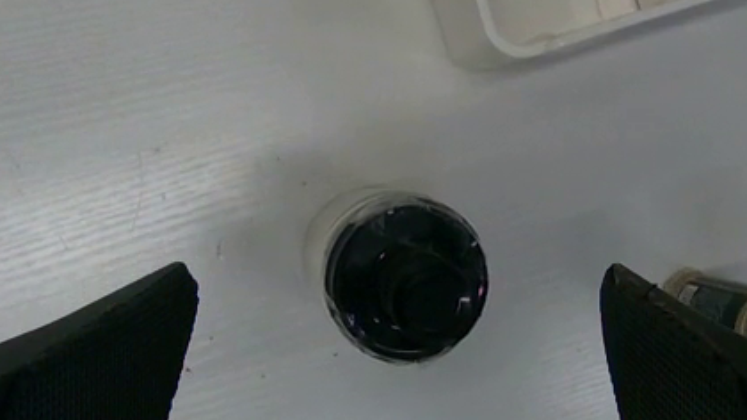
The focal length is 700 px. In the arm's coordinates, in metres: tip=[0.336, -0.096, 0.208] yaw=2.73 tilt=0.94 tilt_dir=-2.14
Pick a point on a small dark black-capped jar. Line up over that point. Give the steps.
Small dark black-capped jar: pixel (395, 260)
Where the gripper would land: (350, 255)
Offset right in the picture ≈ 0.013 m
Offset up in the picture ≈ -0.001 m
Picture right, in the arm's axes = (cos(yaw), sin(yaw)) = (cos(2.73), sin(2.73)) = (-0.916, 0.400)
Picture up, in the arm's axes = (-sin(yaw), cos(yaw)) = (-0.400, -0.916)
Move = offset right × picture right + offset up × picture up = 0.013 × (-0.916, 0.400) + (-0.001) × (-0.400, -0.916) = (-0.012, 0.006) m
Target = tip + move = (0.336, -0.096) + (-0.012, 0.006) = (0.324, -0.090) m
Length of the move = √((-0.012)² + 0.006²) = 0.013 m
Lined up before the move (within 0.02 m)? 0.013 < 0.02, so yes
